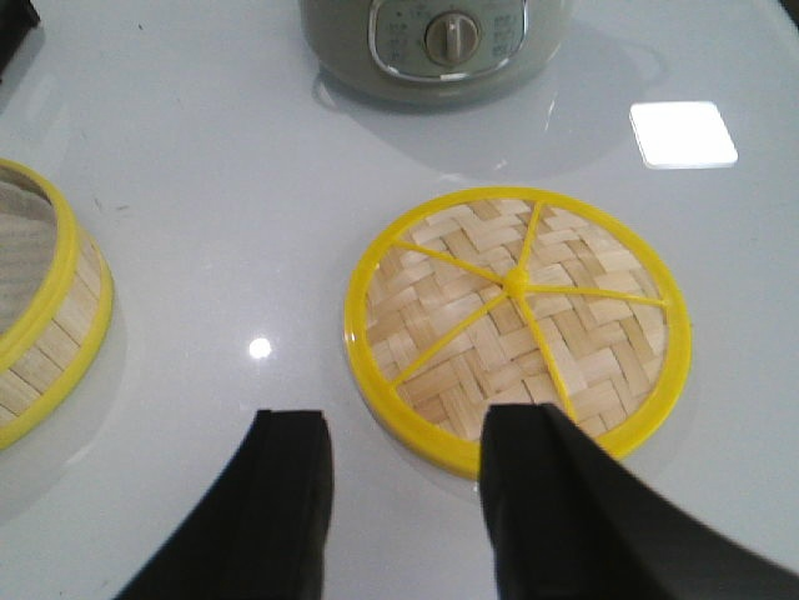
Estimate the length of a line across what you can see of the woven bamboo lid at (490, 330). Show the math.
True span ≈ 21.8 cm
Edge pixels: (348, 350), (683, 304)
Apparent span = √((683 - 348)² + (350 - 304)²) = 338 px
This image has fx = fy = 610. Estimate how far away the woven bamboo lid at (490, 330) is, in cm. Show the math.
Distance = focal length × true span / apparent span = 610 × 21.8 / 338 = 39.3 cm
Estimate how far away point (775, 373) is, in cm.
39.1
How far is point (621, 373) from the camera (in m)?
0.365
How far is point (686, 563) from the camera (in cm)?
6.8
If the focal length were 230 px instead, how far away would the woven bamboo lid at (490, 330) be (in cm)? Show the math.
Distance = focal length × true span / apparent span = 230 × 21.8 / 338 = 14.8 cm
